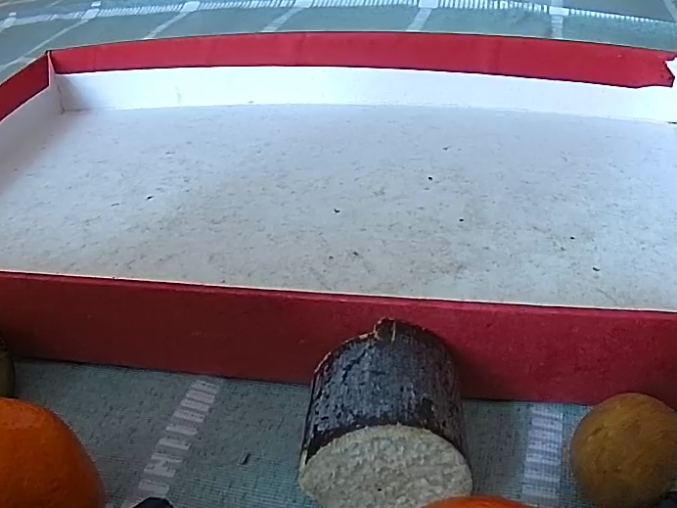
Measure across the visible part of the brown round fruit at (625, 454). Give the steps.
Real span ≈ 2.7 cm
Opposite edges: (582, 498), (671, 409)
Span in the image = √((671 − 582)² + (498 − 409)²) = 126 px
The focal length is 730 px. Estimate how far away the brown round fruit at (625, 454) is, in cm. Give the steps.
Distance = focal length × real span ÷ span in the image = 730 × 2.7 ÷ 126 = 15.6 cm
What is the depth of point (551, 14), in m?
0.455
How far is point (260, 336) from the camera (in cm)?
17.4
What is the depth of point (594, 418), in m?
0.155
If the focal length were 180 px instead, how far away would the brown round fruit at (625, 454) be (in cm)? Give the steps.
Distance = focal length × real span ÷ span in the image = 180 × 2.7 ÷ 126 = 3.9 cm
